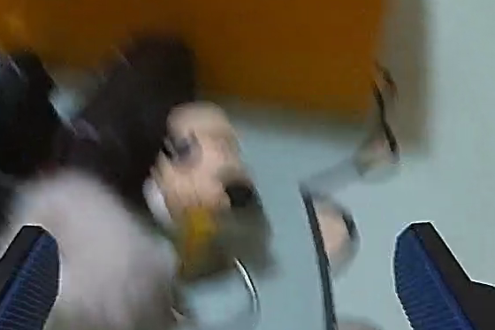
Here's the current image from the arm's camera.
Between the fluffy white pompom at (115, 262) and the tan plush toy at (203, 198), which would min() with key set to pixel x return, the tan plush toy at (203, 198) or the fluffy white pompom at (115, 262)? The fluffy white pompom
Which way, left or right, should the fluffy white pompom at (115, 262) be pushed, as seen from the camera, to bring it to the middle of the picture? Right
